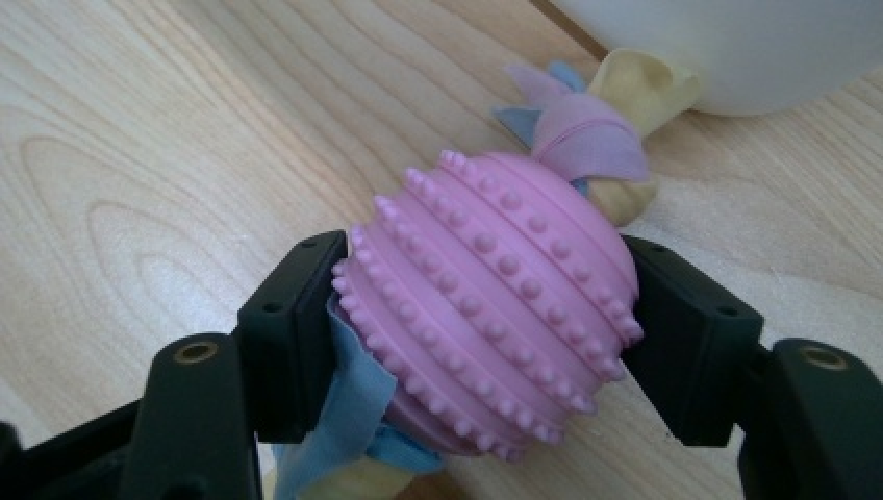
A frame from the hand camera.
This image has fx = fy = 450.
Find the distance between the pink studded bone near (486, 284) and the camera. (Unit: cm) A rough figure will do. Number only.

7

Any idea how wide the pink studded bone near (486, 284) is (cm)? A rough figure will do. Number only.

5

